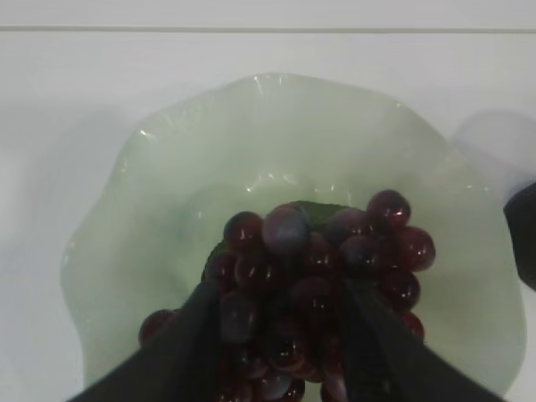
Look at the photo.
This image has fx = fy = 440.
Between the grape at (239, 312) and the pale green plate at (262, 142), the end-of-arm tool is nearest to the grape.
